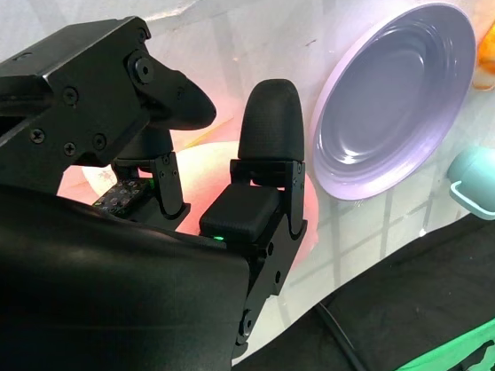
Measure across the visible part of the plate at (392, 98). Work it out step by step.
True span: about 19.1 cm
Edge pixels: (329, 192), (453, 6)
Apparent span = sqrt((453 - 329)^2 + (192 - 6)^2) = 224 px
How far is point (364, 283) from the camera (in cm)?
84.3
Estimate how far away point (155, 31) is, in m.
0.21
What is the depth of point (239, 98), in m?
0.27
